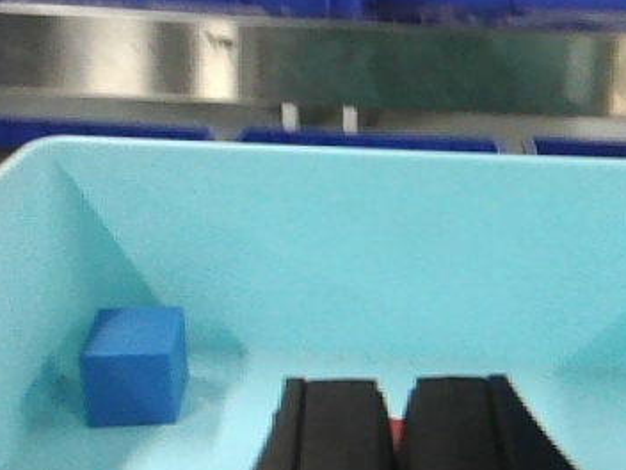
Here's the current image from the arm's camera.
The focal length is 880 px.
more remote of the spot at pixel x=2, y=57 and the spot at pixel x=251, y=323 = spot at pixel x=2, y=57
more remote of the spot at pixel x=470, y=209 and the spot at pixel x=176, y=29 = spot at pixel x=176, y=29
more remote of the spot at pixel x=61, y=205 and the spot at pixel x=505, y=68 = spot at pixel x=505, y=68
the spot at pixel x=251, y=323–the spot at pixel x=377, y=56 distance (inches) = 9.5
